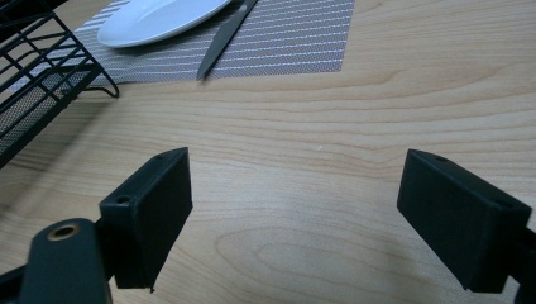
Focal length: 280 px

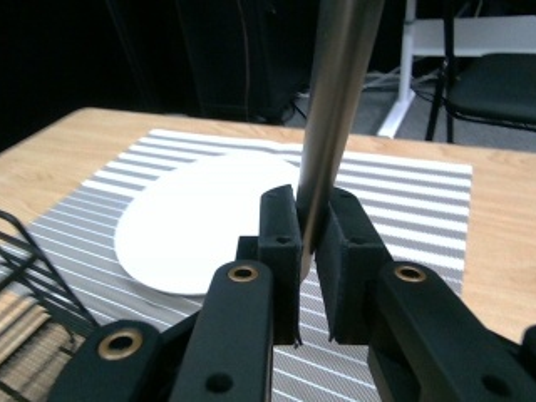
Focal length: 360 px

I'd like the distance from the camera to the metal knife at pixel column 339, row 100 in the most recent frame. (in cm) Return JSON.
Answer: {"value_cm": 6.7}
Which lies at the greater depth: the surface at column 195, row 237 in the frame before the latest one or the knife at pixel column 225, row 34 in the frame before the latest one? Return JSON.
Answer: {"value": "knife at pixel column 225, row 34 in the frame before the latest one"}
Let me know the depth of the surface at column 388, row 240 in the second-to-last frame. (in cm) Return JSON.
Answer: {"value_cm": 11.0}
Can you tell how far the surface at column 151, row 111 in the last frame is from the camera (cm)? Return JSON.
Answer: {"value_cm": 156.8}
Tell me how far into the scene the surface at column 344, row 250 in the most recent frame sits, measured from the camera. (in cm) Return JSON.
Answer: {"value_cm": 7.5}
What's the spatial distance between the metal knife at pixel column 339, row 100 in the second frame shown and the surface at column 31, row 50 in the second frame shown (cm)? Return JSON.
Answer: {"value_cm": 134.5}
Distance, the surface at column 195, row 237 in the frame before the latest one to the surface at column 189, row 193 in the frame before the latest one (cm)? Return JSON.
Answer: {"value_cm": 5.1}
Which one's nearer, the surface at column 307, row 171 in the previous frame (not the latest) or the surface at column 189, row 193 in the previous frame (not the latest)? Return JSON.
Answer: {"value": "surface at column 189, row 193 in the previous frame (not the latest)"}
